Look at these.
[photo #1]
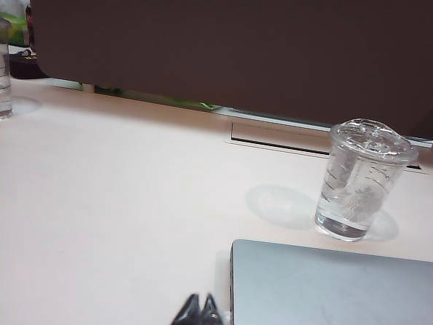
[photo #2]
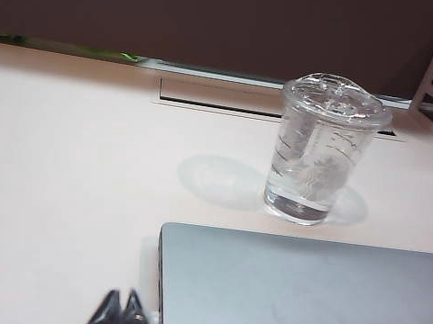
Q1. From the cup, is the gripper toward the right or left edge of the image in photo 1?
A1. Left.

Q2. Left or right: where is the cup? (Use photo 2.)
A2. Right.

